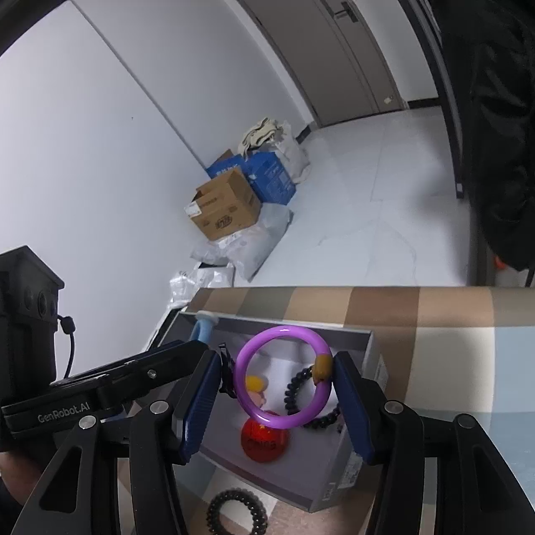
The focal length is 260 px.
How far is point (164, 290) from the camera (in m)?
1.060
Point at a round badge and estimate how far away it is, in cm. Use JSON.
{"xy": [264, 444], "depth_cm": 16.6}
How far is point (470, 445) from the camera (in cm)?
4.9
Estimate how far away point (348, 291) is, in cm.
23.2
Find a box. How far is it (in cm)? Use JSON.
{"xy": [225, 206], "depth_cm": 102.1}
